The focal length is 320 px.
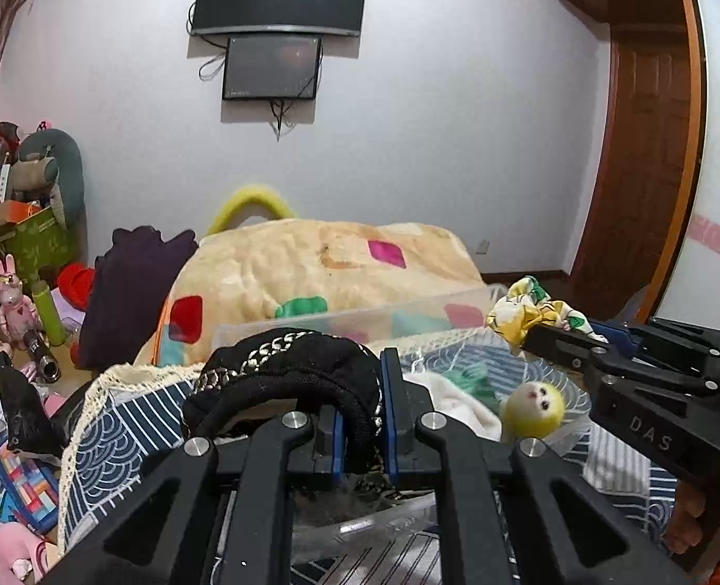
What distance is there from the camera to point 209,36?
0.92 metres

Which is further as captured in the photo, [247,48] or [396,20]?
[396,20]

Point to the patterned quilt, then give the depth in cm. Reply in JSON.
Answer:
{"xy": [115, 436], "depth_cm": 18.8}

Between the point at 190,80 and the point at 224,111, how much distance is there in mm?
232

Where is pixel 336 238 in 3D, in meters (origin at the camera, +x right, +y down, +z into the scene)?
(-0.054, -0.123, 0.731)

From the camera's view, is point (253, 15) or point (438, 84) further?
point (438, 84)

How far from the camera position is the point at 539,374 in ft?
0.89

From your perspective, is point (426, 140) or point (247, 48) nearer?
point (247, 48)

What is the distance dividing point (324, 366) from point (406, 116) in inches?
59.73

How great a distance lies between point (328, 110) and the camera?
124.6 centimetres

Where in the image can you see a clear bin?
(355, 313)

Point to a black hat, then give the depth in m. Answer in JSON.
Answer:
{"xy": [287, 368], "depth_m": 0.094}

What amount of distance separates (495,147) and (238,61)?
4.462 ft

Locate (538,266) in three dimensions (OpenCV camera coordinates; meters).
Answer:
(1.281, -0.176, 2.049)

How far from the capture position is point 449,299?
28.8 cm

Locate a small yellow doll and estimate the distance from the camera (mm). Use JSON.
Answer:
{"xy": [532, 407], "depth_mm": 204}

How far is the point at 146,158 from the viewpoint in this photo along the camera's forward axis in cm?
112.1

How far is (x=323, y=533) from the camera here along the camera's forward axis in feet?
0.34

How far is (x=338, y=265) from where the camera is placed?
65.2cm

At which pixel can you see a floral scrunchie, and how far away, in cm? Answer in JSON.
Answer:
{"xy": [532, 308], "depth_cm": 15.9}

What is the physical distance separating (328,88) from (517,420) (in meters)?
1.42

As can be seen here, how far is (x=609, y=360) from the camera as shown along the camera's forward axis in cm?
10.0
